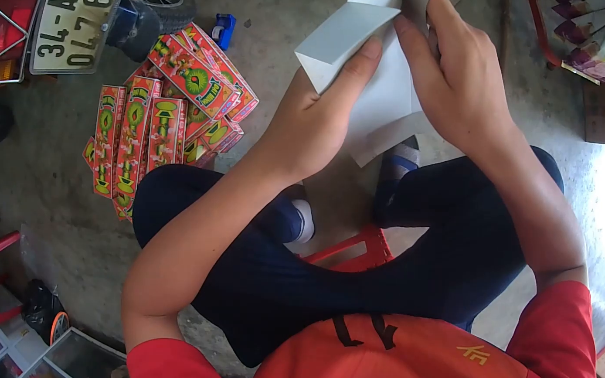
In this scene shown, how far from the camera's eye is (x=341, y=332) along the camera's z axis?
303 millimetres

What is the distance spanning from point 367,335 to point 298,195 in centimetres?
43.8

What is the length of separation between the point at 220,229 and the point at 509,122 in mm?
249

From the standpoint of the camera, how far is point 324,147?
0.179m

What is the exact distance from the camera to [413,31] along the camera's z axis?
15.9 cm

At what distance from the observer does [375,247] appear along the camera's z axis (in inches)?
24.41

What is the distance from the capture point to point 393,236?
0.764m

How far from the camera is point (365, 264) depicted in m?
0.572

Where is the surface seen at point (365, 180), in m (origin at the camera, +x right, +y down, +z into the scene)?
(0.180, -0.023, 0.750)

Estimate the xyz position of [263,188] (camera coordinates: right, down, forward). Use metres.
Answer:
(-0.030, 0.000, 0.204)

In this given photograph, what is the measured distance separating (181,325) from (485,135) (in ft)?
3.543

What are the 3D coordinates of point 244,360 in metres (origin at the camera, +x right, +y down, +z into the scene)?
(-0.102, 0.279, 0.367)

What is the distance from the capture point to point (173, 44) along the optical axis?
1.705 feet

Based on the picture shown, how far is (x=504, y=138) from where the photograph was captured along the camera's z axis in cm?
15.7

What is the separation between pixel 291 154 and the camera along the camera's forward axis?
0.186 metres

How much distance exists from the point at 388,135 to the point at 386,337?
0.916ft
